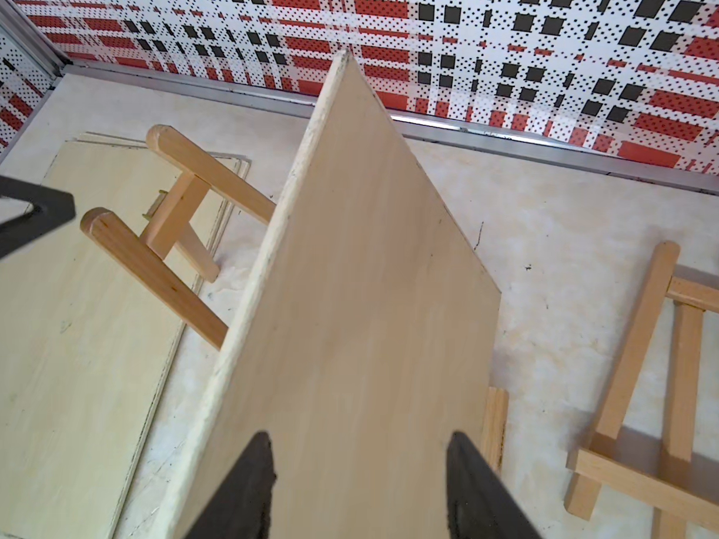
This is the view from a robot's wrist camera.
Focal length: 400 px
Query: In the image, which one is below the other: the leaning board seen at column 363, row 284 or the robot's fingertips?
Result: the robot's fingertips
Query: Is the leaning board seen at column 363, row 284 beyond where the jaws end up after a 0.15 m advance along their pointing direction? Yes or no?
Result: no
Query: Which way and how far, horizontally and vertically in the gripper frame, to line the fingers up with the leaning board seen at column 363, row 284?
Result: right: 0.005 m and down: 0.025 m
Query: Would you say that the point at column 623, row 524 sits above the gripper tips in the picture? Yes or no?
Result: no
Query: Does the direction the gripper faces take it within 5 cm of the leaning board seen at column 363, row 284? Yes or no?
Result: yes
